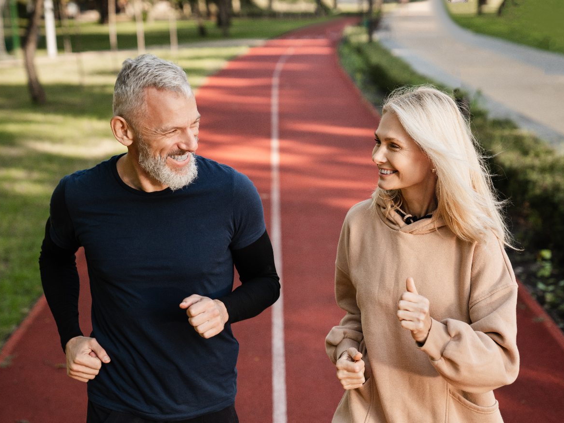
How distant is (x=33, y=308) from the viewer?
6594mm

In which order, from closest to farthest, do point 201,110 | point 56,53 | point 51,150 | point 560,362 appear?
1. point 560,362
2. point 51,150
3. point 201,110
4. point 56,53

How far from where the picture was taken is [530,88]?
22.4 metres

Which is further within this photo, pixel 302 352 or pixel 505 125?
pixel 505 125

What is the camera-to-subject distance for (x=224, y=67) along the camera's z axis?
28.7m

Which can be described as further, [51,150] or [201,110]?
[201,110]

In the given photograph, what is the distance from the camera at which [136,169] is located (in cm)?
248

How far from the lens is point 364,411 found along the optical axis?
240 cm

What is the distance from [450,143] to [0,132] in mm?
15374

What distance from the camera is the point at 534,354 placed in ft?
18.0

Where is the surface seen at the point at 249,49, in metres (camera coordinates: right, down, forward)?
(-2.14, -10.48, 37.81)

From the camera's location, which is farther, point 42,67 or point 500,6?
point 42,67

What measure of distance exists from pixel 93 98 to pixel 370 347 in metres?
19.9

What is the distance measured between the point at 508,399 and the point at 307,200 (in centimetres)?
592

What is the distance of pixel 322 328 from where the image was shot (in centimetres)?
613

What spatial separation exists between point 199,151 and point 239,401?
9.65 m

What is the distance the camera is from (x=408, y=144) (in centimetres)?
221

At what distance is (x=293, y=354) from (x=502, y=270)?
12.4 feet

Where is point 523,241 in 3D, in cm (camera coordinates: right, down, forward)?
(331, 41, 798)

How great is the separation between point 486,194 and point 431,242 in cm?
28

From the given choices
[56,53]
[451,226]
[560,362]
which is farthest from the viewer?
[56,53]

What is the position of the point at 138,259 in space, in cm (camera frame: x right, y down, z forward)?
(-59, 20, 240)

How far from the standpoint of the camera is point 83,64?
29.8 metres
